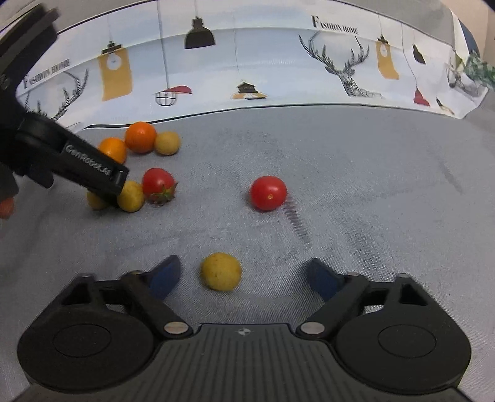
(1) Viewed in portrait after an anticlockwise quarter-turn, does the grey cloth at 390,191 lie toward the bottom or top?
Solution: top
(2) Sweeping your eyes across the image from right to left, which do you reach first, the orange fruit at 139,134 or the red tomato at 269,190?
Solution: the red tomato
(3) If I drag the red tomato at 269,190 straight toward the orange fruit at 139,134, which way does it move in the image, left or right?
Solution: left
